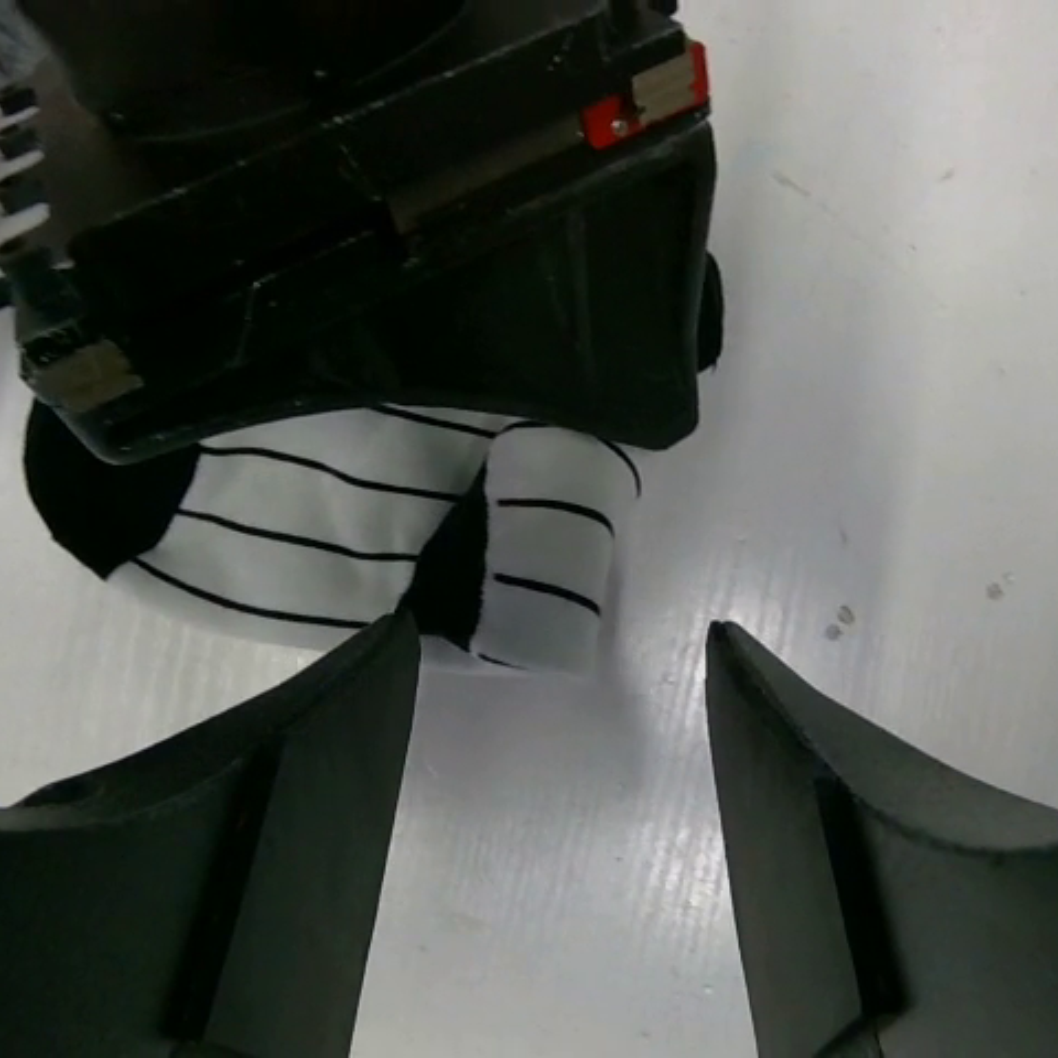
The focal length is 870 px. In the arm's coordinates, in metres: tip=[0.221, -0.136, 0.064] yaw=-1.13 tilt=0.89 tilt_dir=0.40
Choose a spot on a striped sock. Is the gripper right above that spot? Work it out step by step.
Striped sock: at (311, 530)
Going straight down, the gripper lands at: (559, 624)
Gap right in the image ~ -0.054 m
Gap up in the image ~ 0.019 m
Image right, in the arm's axes = (cos(yaw), sin(yaw)) = (cos(-1.13), sin(-1.13)) = (0.427, -0.904)
Image up, in the arm's axes = (-sin(yaw), cos(yaw)) = (0.904, 0.427)
Move = gap right * image right + gap up * image up = -0.054 * (0.427, -0.904) + 0.019 * (0.904, 0.427) = (-0.006, 0.057) m
New position = tip + move = (0.221, -0.136) + (-0.006, 0.057) = (0.215, -0.079) m
Length of the move = sqrt((-0.006)**2 + 0.057**2) = 0.057 m
Lined up (within 0.02 m)? 0.057 >= 0.02, so no
